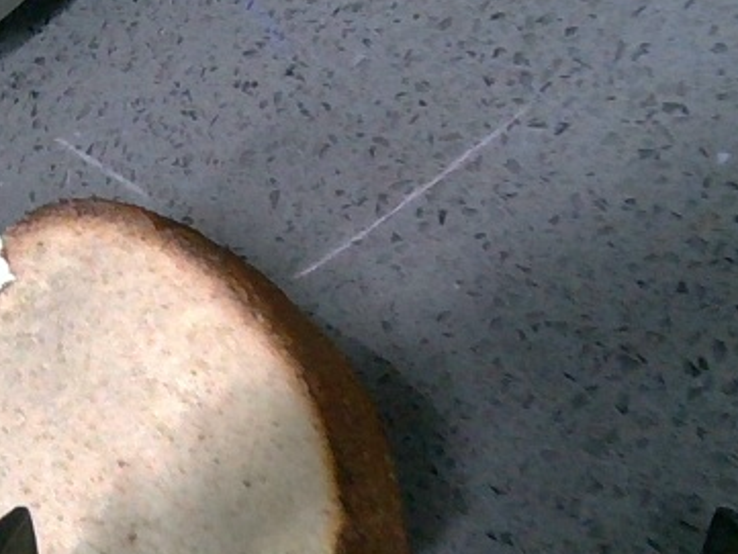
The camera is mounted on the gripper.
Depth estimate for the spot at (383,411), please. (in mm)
140 mm.
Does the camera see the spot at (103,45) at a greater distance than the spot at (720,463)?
Yes.
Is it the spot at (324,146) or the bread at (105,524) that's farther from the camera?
The spot at (324,146).
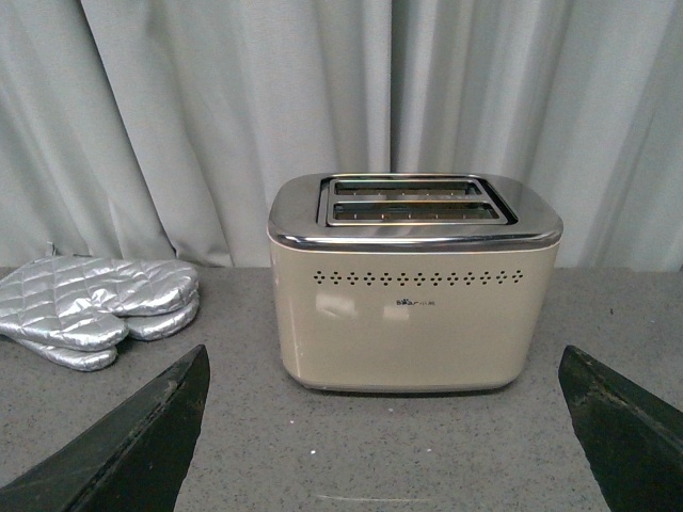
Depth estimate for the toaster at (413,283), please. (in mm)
337 mm.
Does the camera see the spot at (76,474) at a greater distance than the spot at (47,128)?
No.
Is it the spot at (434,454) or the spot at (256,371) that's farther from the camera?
The spot at (256,371).
